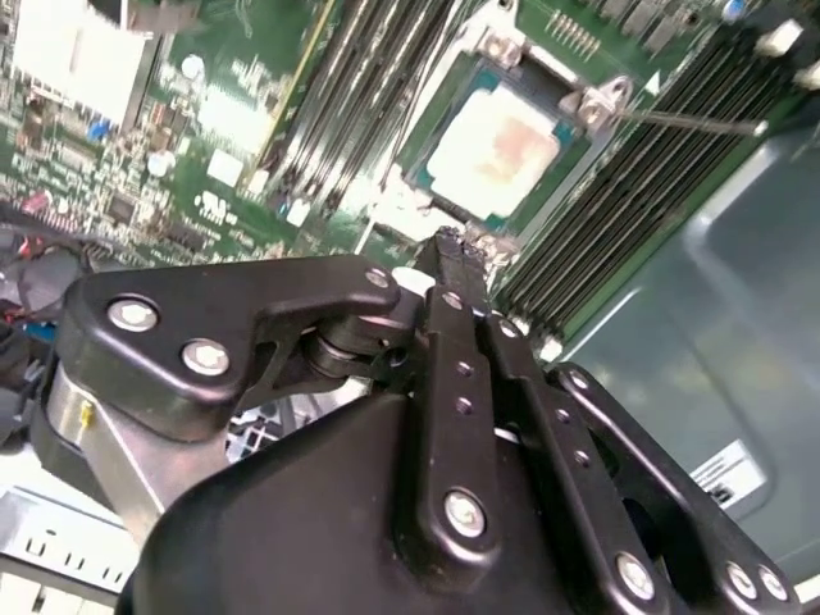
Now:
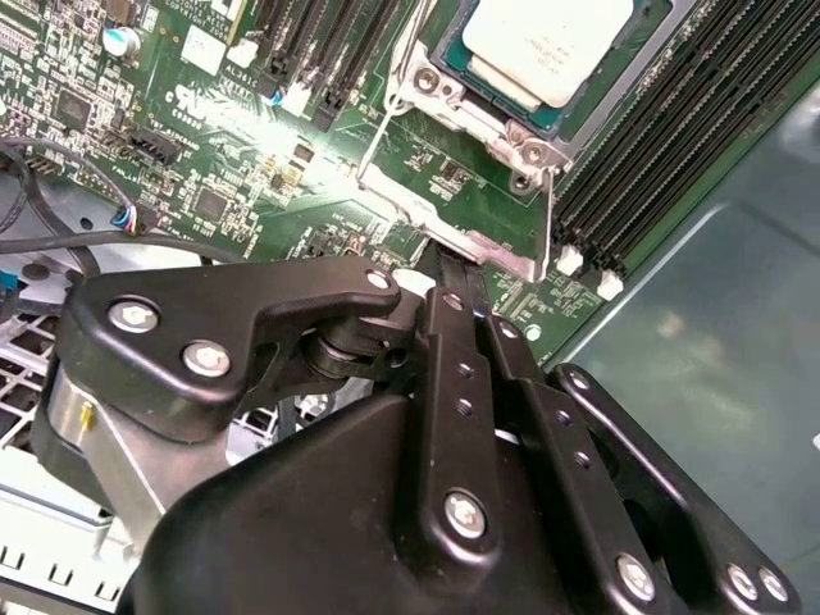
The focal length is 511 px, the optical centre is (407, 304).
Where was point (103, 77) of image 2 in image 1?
[145, 186]
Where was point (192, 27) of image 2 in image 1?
[217, 151]
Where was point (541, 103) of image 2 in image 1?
[491, 212]
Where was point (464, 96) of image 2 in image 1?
[431, 205]
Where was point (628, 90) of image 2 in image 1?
[561, 201]
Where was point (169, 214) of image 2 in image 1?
hidden
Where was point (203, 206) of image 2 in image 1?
hidden
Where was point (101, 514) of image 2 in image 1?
hidden
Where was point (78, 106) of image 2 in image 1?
[125, 207]
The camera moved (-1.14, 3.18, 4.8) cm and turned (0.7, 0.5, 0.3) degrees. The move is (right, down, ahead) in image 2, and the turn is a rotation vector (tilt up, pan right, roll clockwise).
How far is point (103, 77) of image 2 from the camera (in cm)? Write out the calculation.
Match in image 1: (145, 186)
Lens distortion: small
With the camera's turn undone = (145, 186) rotated by (-0.7, -0.5, -0.3) degrees = (139, 193)
Disparity in y = 193 - 77 = 116 px
Pixels from centre = 193 - 304 = -111 px
Depth = (focal length * move down - pixels from centre * move ahead) / disparity = (511 * 3.18 - (-111) * 4.8) / 116 = (1624.98 - (-532.8)) / 116 = 2157.78 / 116 = 18.6 cm
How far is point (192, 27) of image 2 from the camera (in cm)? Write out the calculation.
Match in image 1: (217, 151)
Lens distortion: small
With the camera's turn undone = (217, 151) rotated by (-0.7, -0.5, -0.3) degrees = (212, 158)
Disparity in y = 158 - 27 = 131 px
Pixels from centre = 158 - 304 = -146 px
Depth = (focal length * move down - pixels from centre * move ahead) / disparity = (511 * 3.18 - (-146) * 4.8) / 131 = (1624.98 - (-700.8)) / 131 = 2325.78 / 131 = 17.8 cm
